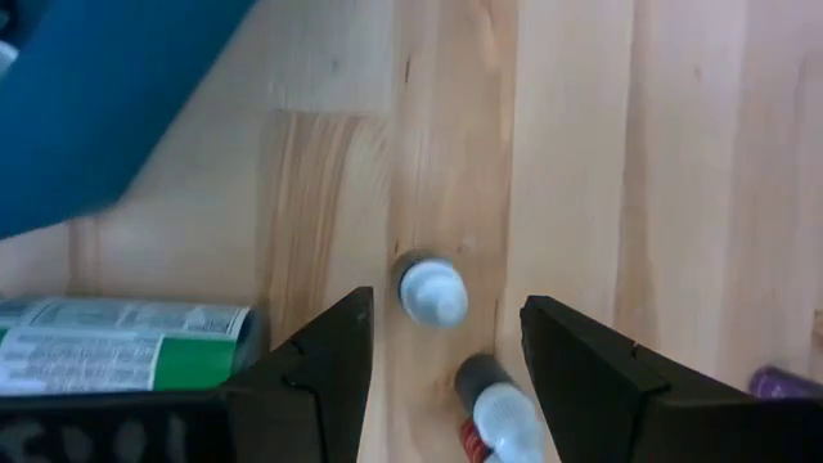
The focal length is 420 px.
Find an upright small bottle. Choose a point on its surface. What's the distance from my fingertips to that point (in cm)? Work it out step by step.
Where the fingertips would meet: at (453, 308), depth ≈ 11.0 cm
Upright small bottle: at (431, 290), depth ≈ 12.5 cm
Ahead = object depth - fingertip depth = 12.5 - 11.0 = 1.5 cm
Right of the fingertips ≈ -0.5 cm
Down from the fingertips ≈ -0.3 cm
Straight-line distance = sqrt(ahead^2 + right^2 + down^2) = sqrt(1.5^2 + (-0.5)^2 + (-0.3)^2) = 1.6 cm
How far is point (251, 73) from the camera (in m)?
0.134
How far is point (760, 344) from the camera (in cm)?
17.0
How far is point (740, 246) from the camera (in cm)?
16.5
